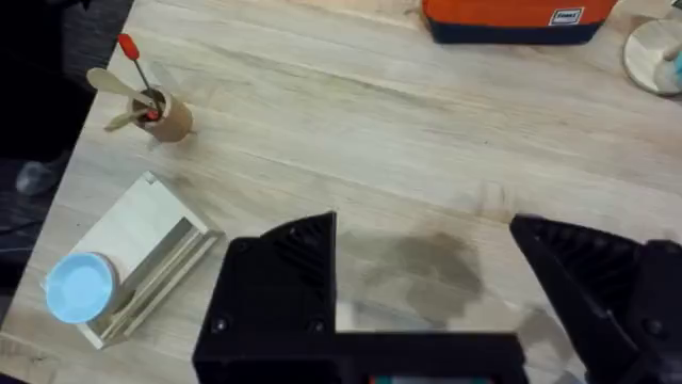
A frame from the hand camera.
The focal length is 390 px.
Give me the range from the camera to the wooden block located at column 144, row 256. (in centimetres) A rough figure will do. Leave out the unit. 45
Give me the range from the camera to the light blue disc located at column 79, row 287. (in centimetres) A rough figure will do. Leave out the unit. 44
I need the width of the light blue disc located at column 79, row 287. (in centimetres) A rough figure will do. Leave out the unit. 8
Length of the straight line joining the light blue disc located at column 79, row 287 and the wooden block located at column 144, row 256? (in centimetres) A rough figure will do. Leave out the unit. 7
